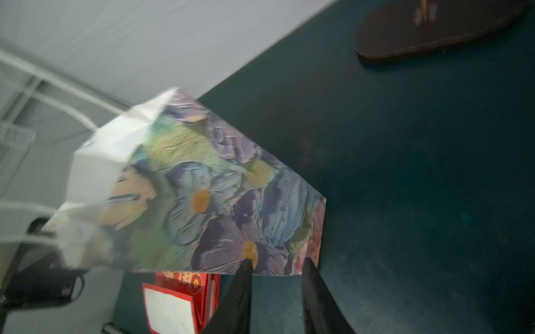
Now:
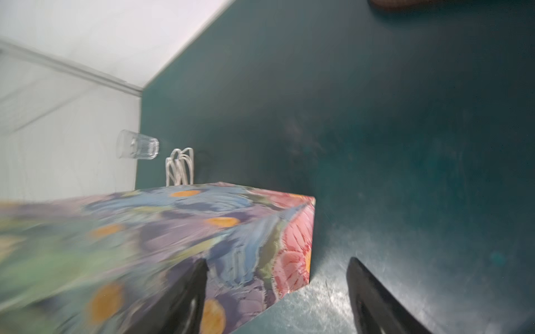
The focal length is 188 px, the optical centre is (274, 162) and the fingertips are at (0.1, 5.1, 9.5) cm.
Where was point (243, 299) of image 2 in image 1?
[271, 257]
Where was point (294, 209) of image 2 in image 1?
[315, 196]
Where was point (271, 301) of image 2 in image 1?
[288, 271]
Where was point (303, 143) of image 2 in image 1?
[313, 153]
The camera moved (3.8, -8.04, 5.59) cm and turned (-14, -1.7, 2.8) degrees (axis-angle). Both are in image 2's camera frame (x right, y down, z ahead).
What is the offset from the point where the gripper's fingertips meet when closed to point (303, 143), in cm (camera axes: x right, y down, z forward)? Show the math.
In image 1: (313, 153)
Lens distortion: small
Without the rotation = (313, 153) rotated by (14, 1.7, -2.8) degrees = (319, 103)
Disparity in y = 103 − 143 = -40 px
Pixels from centre = 103 − 162 = -59 px
Depth = (focal length × move down − pixels from centre × move ahead) / disparity = (188 × (-8.04) − (-59) × 5.59) / (-40) = (-1511.52 − (-329.81)) / (-40) = -1181.71 / (-40) = 29.5 cm
Right of the camera ≈ 4.6 cm
Down from the camera ≈ -2.8 cm
Offset = (right, down, depth) − fingertips = (4.6, -2.8, 29.5) − (0.1, 5.1, 9.5) = (4.5, -7.9, 20.0) cm
Between the fingers? no
